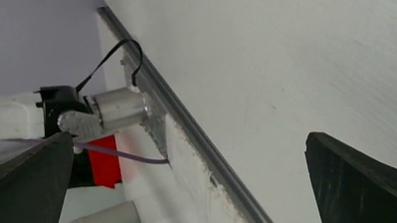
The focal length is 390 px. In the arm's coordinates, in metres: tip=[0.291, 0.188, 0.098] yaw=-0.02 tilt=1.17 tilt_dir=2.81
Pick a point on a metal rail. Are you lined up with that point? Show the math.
Metal rail: at (198, 135)
Spot straight below the gripper: (393, 76)
Gap right in the picture ≈ -0.226 m
Gap up in the picture ≈ -0.210 m
Picture right, in the arm's axes = (cos(yaw), sin(yaw)) = (cos(-0.02), sin(-0.02)) = (1.000, -0.020)
Picture up, in the arm's axes = (-sin(yaw), cos(yaw)) = (0.020, 1.000)
Move = gap right × picture right + gap up × picture up = -0.226 × (1.000, -0.020) + (-0.210) × (0.020, 1.000) = (-0.230, -0.205) m
New position = tip + move = (0.291, 0.188) + (-0.230, -0.205) = (0.061, -0.017) m
Length of the move = √((-0.230)² + (-0.205)²) = 0.308 m
Lined up (within 0.02 m)? 0.308 ≥ 0.02, so no
